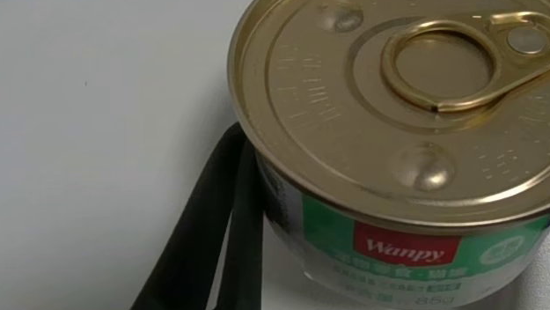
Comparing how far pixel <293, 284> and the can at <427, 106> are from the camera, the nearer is the can at <427, 106>.
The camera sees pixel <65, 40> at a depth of eighteen centimetres.
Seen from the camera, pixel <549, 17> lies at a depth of ten centimetres.
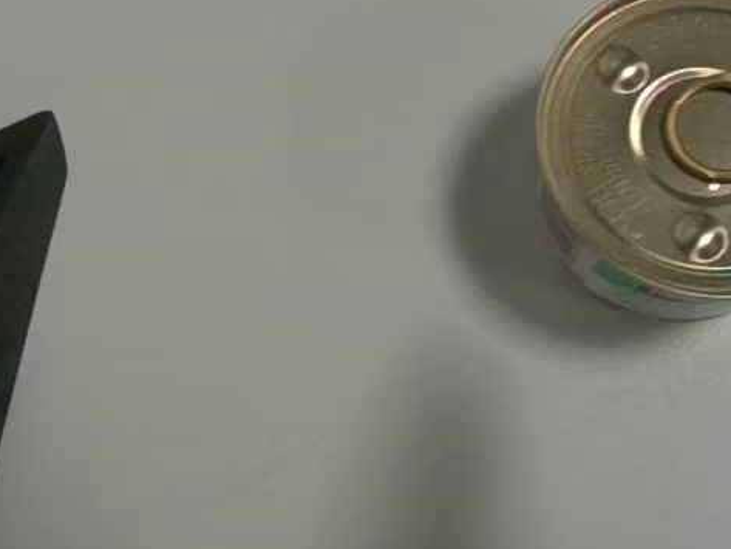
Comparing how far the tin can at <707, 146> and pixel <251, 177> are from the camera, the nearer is the tin can at <707, 146>.
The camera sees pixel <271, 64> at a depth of twenty-six centimetres.
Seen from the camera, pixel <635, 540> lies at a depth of twenty-three centimetres.
